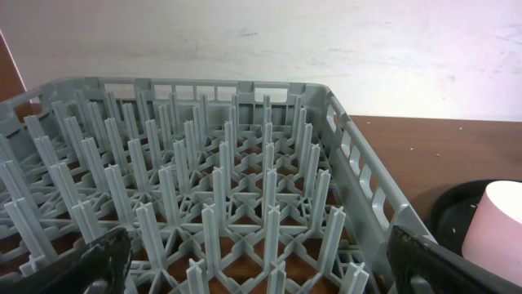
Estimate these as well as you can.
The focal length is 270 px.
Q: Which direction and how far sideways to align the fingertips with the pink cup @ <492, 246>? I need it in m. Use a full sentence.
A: Measured sideways from the fingers, the position of the pink cup @ <492, 246> is 0.215 meters to the right.
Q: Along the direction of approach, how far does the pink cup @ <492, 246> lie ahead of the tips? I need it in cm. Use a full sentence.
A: Along the tool axis, the pink cup @ <492, 246> sits beyond the tool tip by 10.9 centimeters.
